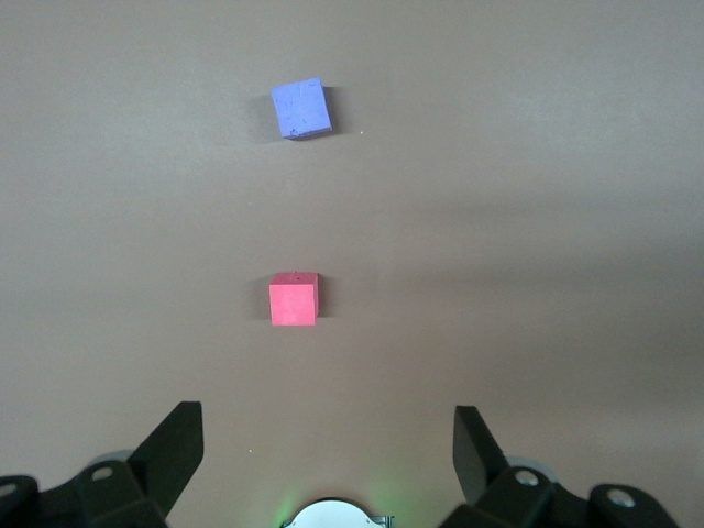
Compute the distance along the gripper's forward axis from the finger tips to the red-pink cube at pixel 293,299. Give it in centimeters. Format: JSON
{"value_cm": 41.2}
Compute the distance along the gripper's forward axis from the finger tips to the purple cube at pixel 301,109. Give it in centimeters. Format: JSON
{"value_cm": 37.3}
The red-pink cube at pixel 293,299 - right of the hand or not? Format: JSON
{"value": false}
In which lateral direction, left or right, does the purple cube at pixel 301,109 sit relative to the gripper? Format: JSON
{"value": "left"}
